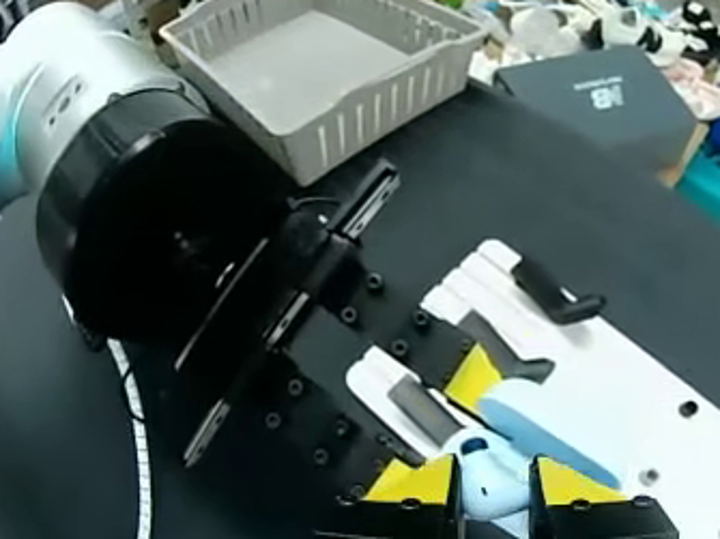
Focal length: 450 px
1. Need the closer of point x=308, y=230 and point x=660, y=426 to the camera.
Point x=308, y=230
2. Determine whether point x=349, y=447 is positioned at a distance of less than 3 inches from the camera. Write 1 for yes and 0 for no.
0
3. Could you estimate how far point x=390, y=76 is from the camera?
14.2 inches
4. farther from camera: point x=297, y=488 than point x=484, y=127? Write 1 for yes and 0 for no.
0
